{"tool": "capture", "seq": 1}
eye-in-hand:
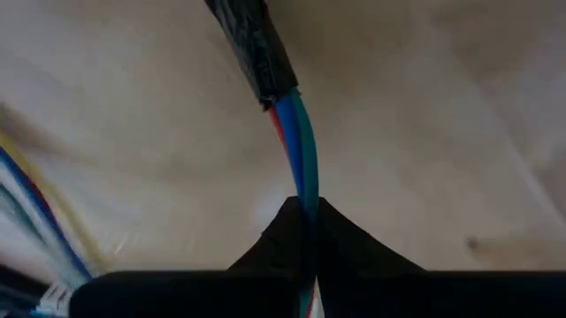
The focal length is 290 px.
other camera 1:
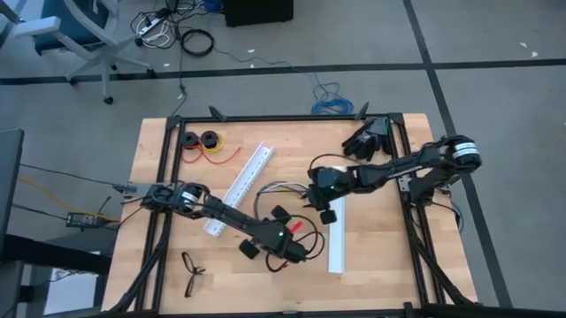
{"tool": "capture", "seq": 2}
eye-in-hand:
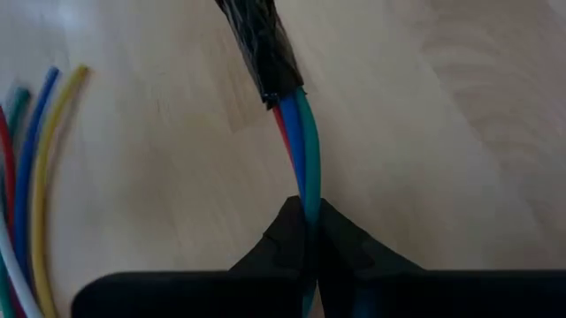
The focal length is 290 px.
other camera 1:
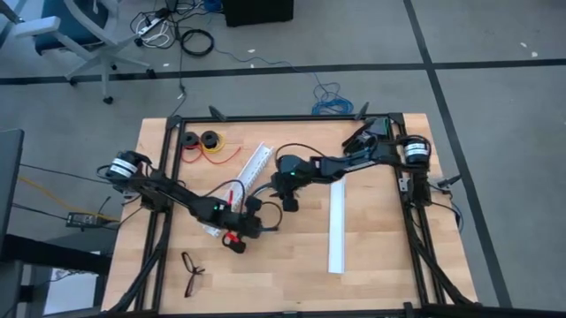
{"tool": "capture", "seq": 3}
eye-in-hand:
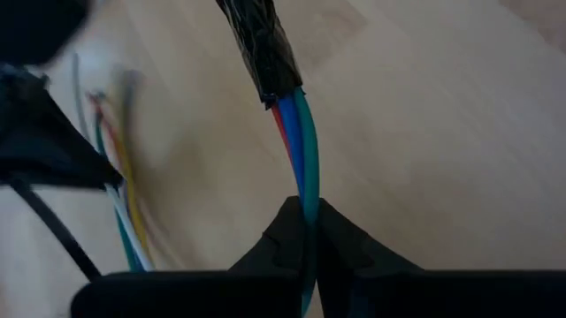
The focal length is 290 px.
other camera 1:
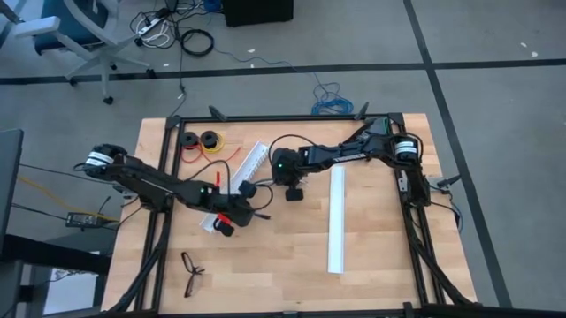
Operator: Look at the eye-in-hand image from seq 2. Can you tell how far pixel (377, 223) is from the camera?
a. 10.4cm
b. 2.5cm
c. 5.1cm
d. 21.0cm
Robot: a
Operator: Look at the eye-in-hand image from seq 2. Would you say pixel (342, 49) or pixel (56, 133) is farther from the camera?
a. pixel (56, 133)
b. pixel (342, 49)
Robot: a
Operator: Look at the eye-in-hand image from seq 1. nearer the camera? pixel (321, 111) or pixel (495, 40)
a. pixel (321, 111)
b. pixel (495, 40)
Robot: b
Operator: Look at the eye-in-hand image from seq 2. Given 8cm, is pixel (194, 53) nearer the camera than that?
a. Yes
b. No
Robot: b
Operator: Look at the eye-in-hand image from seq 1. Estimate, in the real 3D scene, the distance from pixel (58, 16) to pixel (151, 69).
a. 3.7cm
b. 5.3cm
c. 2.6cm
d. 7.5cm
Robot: a
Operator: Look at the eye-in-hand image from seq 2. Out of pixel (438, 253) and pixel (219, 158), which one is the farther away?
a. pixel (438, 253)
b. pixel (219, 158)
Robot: b
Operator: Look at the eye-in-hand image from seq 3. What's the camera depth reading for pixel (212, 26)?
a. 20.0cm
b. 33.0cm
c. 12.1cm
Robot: a
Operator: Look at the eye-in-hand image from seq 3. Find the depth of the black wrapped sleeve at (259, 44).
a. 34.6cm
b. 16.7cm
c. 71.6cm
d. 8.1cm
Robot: d
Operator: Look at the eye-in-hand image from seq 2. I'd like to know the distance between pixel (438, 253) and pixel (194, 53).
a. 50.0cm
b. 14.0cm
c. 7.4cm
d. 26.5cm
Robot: b
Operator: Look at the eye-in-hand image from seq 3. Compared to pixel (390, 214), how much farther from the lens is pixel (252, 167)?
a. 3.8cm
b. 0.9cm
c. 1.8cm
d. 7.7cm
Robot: a
